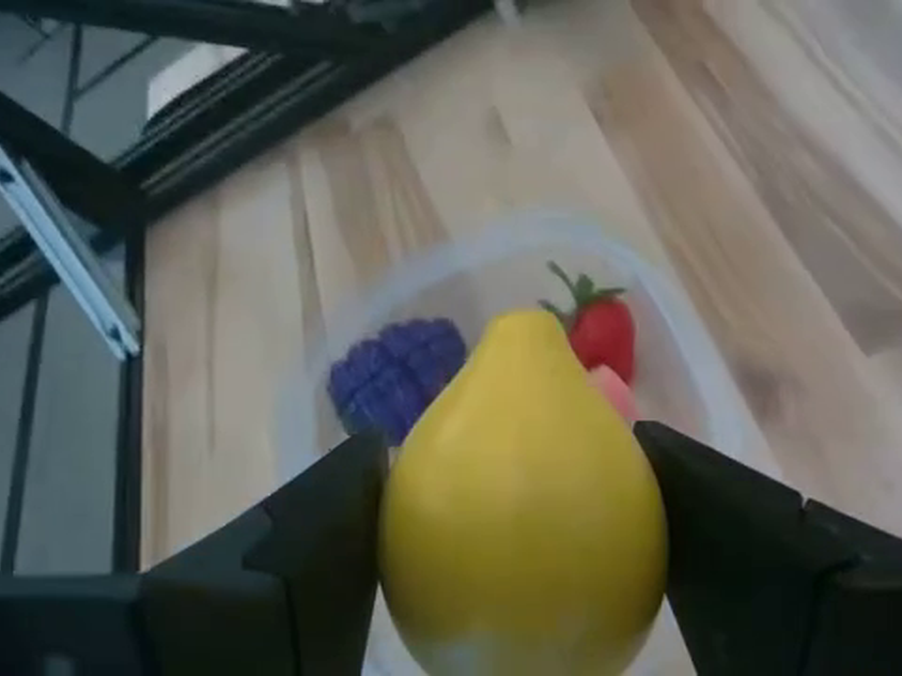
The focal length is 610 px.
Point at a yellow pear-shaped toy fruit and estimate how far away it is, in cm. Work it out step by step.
Pixel: (521, 492)
Endpoints: (384, 491), (660, 491)
Apparent size = 660 - 384 = 276 px
True size ≈ 4.0 cm
Depth = focal length * true size / apparent size = 610 * 4.0 / 276 = 8.8 cm
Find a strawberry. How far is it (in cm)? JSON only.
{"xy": [604, 329], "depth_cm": 23.1}
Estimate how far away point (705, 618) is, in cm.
8.1
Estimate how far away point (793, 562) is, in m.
0.063
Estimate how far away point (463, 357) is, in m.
0.260
